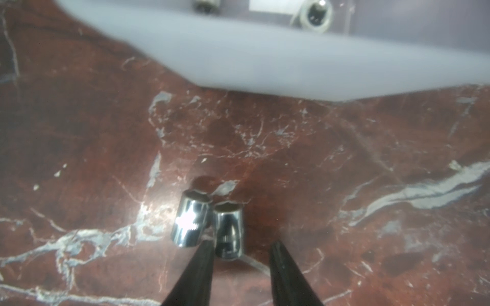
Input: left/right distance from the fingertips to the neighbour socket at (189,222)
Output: left: 1.1in
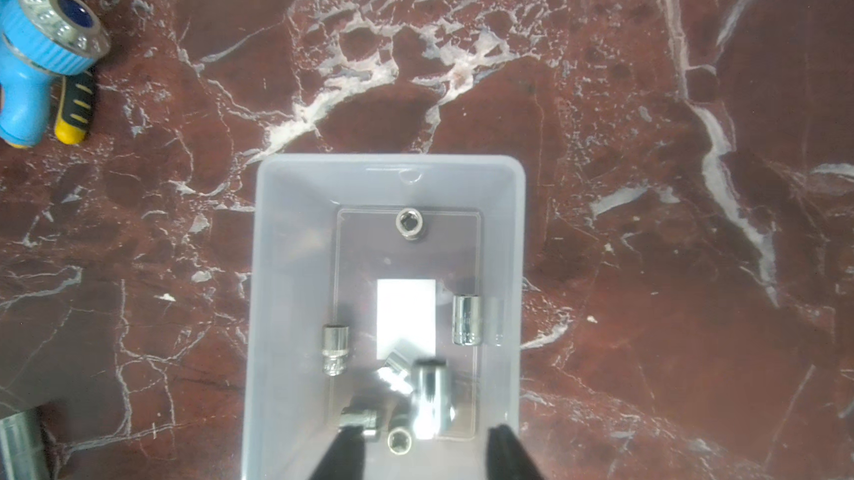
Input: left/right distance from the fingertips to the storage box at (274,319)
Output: left: 2.6in
